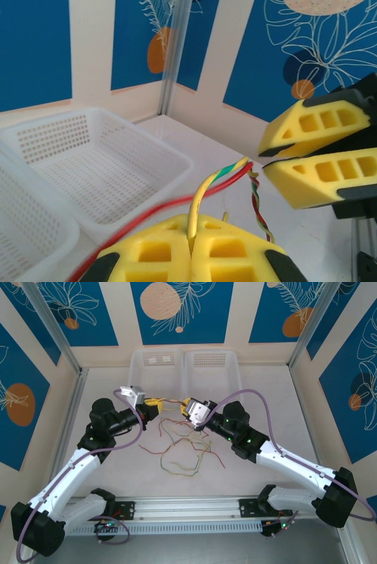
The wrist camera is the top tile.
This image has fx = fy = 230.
### Depth to the spot at column 35, row 218, please. Report lengths in cm.
35.7

### does the spot at column 114, row 248 exceed 10 centimeters in distance from the camera
No.

### Distance from the spot at column 235, row 81 to the spot at column 299, row 190 (cm)?
69.4

### Could you estimate how much farther the spot at column 235, row 81 is from the camera than the spot at column 105, row 162 (cm)?
18.2

